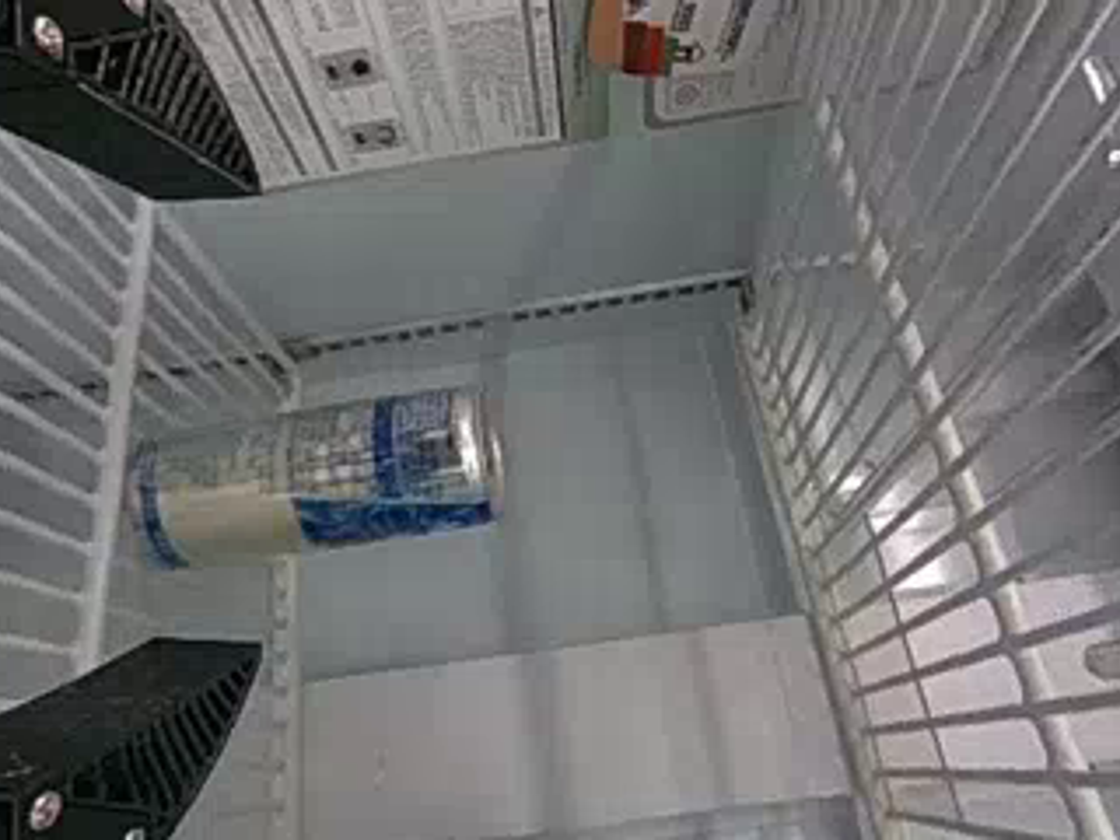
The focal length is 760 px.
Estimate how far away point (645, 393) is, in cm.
46.1
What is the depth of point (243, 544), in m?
0.272
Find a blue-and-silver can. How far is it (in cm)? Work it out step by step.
Pixel: (323, 474)
Opposite edges: (134, 508), (497, 449)
Size in pixels = sqrt((497 - 134)^2 + (508 - 449)^2) = 368 px
Actual size ≈ 13.0 cm
Distance = focal length * actual size / size in pixels = 760 * 13.0 / 368 = 26.8 cm
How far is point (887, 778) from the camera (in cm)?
32.6
